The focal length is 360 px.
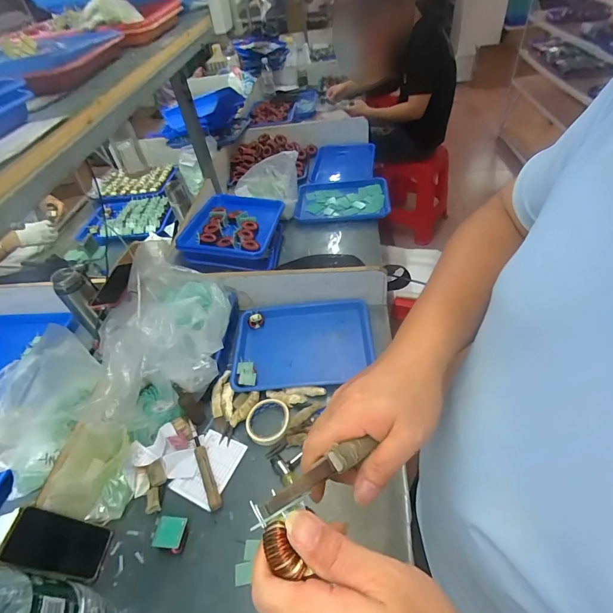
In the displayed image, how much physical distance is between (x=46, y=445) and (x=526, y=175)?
0.873m

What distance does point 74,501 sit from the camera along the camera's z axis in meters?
0.613

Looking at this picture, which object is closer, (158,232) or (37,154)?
(37,154)

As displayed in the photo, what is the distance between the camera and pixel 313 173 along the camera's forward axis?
155.6 centimetres

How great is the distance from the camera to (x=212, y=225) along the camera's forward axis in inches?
42.90

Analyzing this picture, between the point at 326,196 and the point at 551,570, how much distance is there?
131.1 cm

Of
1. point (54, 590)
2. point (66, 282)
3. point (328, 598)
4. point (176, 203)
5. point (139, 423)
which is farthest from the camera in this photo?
point (176, 203)

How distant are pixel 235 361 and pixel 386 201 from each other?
783mm

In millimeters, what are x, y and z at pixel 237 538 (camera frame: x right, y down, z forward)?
(-122, 412, 646)

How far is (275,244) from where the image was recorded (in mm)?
1164

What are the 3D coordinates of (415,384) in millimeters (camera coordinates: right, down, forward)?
(88, 63, 292)

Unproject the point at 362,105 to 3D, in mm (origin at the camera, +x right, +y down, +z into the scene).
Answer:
(308, -1098, 1997)

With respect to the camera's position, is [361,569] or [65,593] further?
[65,593]

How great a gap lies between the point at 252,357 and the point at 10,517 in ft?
1.833

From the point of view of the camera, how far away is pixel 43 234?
1337 millimetres

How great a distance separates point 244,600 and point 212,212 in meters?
0.965

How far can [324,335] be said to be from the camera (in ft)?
3.094

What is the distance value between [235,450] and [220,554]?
0.177m

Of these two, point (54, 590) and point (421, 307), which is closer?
point (421, 307)

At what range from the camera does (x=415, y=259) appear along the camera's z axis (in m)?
1.434

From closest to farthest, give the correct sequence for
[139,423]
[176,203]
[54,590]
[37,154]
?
[37,154] → [54,590] → [139,423] → [176,203]

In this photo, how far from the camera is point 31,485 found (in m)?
0.745

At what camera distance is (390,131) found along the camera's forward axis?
2.038 m
